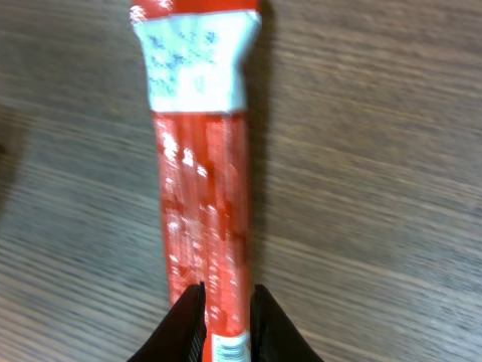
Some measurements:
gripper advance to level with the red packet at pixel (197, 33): 0.022 m
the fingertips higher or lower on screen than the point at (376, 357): higher
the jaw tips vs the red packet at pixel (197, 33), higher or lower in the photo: lower
